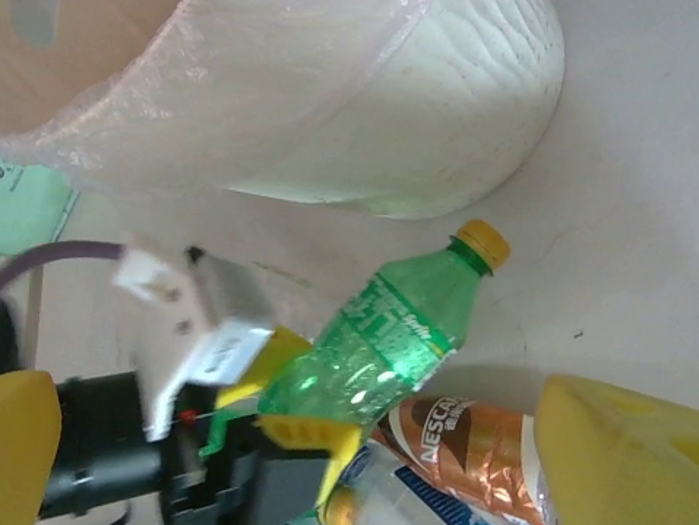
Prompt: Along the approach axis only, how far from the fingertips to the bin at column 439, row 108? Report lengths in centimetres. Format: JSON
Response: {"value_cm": 21.0}

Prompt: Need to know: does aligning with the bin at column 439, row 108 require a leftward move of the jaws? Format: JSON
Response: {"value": false}

